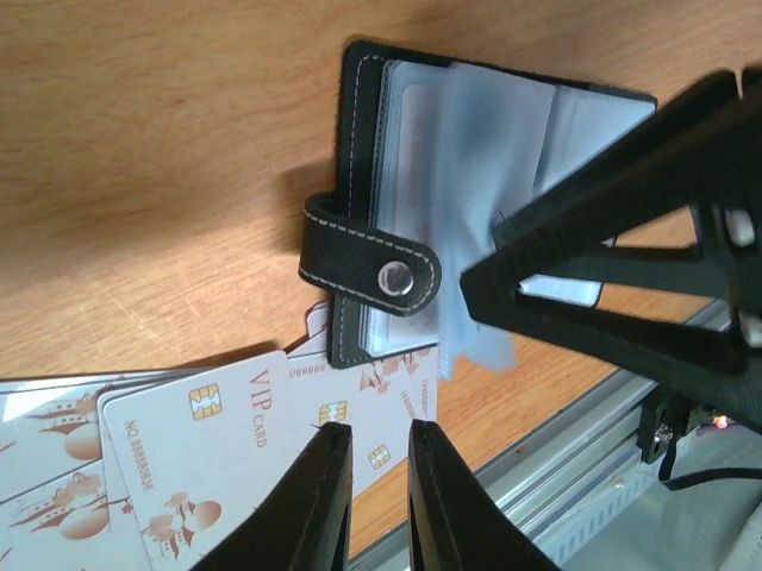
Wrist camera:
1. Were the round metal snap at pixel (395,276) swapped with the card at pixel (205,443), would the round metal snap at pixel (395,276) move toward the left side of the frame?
Yes
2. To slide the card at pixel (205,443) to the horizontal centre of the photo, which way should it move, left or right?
Right
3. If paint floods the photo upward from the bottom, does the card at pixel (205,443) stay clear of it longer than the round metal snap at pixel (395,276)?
No
